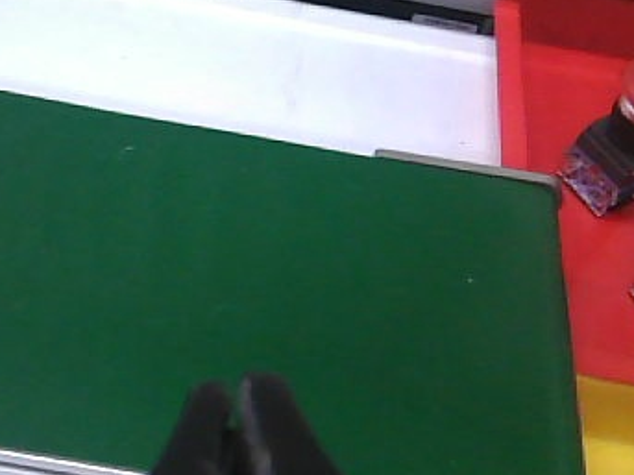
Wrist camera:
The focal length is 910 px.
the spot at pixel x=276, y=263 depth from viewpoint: 34.0 centimetres
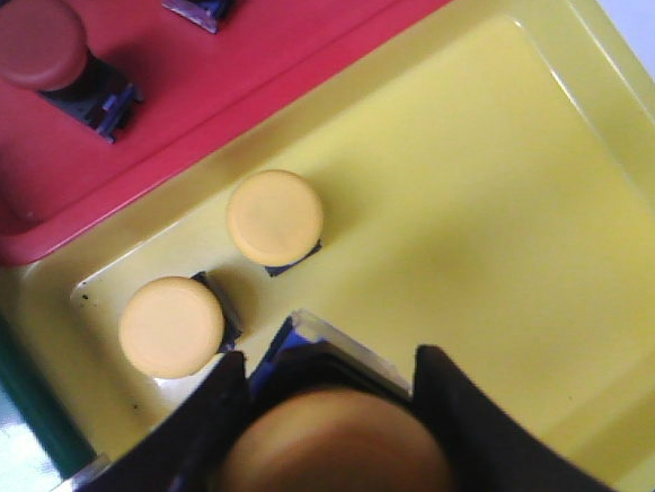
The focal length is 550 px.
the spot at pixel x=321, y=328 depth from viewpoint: 12.8 centimetres
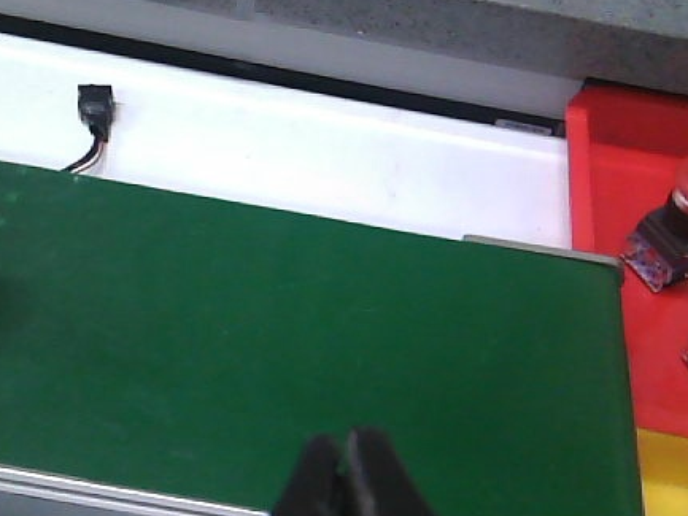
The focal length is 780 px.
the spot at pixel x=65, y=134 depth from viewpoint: 49.1 centimetres
